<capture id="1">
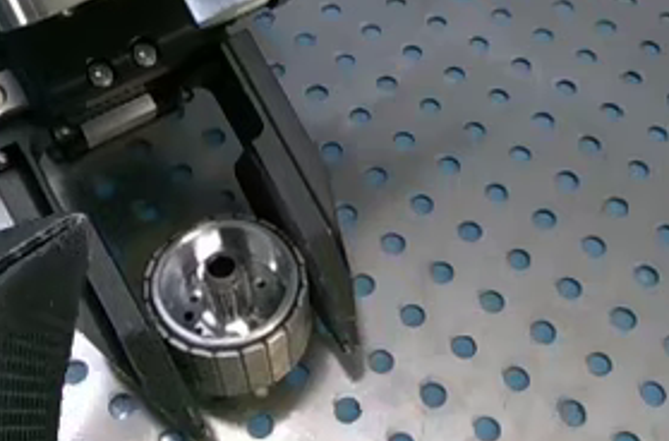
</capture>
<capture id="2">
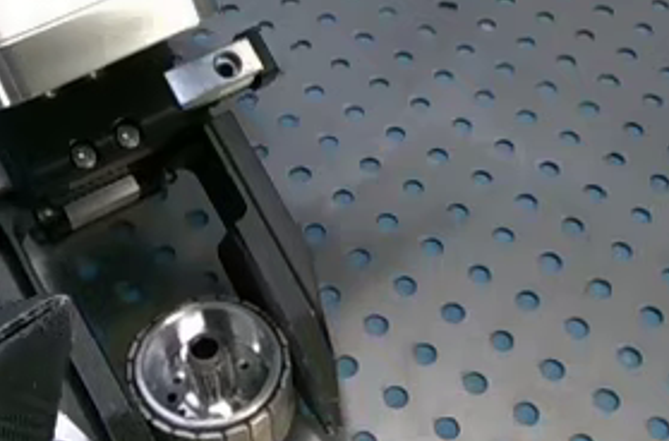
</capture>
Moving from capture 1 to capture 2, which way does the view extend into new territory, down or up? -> Up
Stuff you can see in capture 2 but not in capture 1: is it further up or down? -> Up
